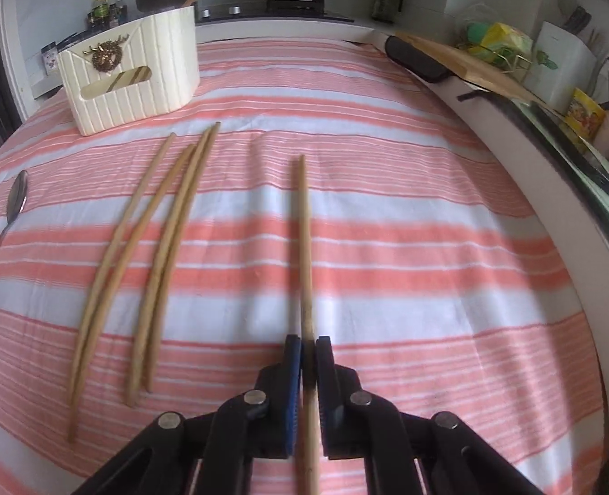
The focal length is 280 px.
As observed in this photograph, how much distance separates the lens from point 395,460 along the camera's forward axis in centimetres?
4.5

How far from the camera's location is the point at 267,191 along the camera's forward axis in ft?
0.61

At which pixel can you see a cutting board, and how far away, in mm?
(470, 65), 300 mm

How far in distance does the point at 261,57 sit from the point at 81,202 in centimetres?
39.5

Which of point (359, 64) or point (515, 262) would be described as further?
point (359, 64)

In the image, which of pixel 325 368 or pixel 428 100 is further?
pixel 428 100

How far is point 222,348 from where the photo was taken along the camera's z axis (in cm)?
12.4

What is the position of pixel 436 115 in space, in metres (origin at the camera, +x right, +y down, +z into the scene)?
(0.175, -0.181, 0.314)

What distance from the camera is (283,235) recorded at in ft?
0.54

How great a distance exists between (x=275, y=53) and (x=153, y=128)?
0.32 metres

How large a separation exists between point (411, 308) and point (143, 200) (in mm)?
196

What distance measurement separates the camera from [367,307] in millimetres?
143

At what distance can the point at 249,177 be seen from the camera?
198mm

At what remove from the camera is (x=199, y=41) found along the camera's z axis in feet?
1.69

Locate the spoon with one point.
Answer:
(17,198)

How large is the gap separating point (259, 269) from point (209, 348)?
51 millimetres

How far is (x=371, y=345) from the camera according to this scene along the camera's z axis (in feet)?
0.43

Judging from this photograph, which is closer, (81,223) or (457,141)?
(81,223)

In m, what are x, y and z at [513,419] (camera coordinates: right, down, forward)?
(0.118, 0.094, 0.099)
